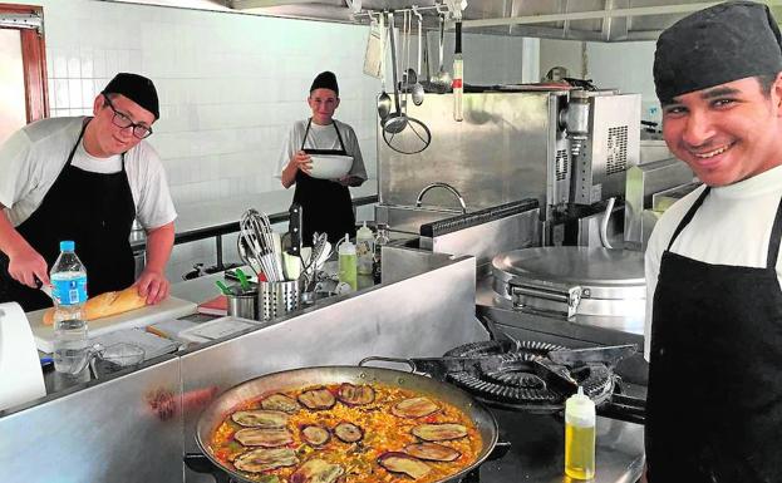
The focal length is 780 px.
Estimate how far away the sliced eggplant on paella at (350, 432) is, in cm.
165.2
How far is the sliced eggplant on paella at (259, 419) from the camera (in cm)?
165.2
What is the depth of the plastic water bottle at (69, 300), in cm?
225.8
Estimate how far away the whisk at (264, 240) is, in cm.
230.3
